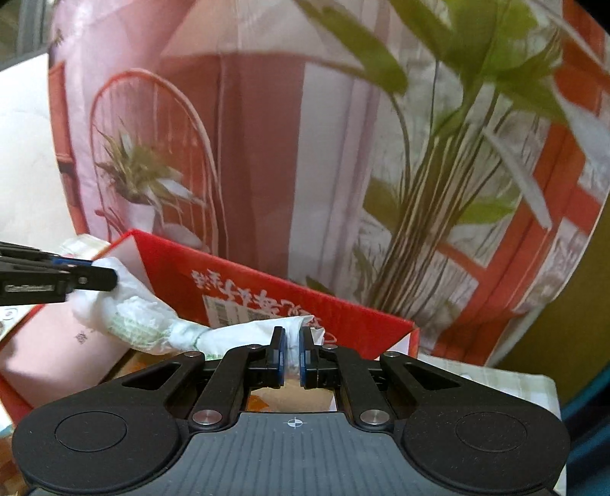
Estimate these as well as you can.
| camera distance pixel (x=477, y=344) minus pixel (x=230, y=279) | 120mm |
| camera distance pixel (x=273, y=232) minus pixel (x=524, y=293) | 146mm |
| viewer distance to pixel (x=239, y=170) | 379mm |
